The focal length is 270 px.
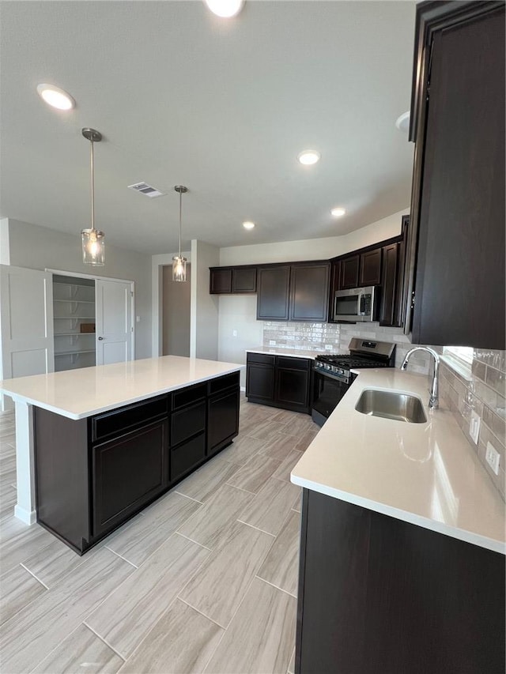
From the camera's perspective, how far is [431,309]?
780mm

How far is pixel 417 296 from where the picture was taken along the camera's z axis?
0.79 metres

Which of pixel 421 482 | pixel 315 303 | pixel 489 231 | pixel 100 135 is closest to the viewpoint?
pixel 489 231

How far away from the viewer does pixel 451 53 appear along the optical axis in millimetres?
707

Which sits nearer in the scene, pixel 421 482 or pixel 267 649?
pixel 421 482

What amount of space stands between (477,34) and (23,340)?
5172mm

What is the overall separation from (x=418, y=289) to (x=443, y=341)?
0.16 m

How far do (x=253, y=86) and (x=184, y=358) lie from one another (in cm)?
261

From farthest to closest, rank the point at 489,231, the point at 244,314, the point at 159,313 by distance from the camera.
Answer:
the point at 159,313, the point at 244,314, the point at 489,231

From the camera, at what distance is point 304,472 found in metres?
0.97

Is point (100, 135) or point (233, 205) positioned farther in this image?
point (233, 205)

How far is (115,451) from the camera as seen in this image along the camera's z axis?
174 centimetres

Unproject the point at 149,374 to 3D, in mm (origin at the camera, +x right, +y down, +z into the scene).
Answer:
(-926, 331, 2445)

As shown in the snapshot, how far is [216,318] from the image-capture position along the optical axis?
5449mm

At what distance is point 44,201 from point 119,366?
7.55 feet

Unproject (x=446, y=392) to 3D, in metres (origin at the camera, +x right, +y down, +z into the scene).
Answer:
(1.28, 0.37, 1.82)

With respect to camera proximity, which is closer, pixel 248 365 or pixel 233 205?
pixel 233 205

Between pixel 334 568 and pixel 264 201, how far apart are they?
319cm

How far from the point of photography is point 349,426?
4.63 ft

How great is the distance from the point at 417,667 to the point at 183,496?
1.80m

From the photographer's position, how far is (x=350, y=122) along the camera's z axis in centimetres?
179

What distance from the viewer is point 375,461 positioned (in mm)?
1067

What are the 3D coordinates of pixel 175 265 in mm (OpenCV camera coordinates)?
(-817, -755, 2879)
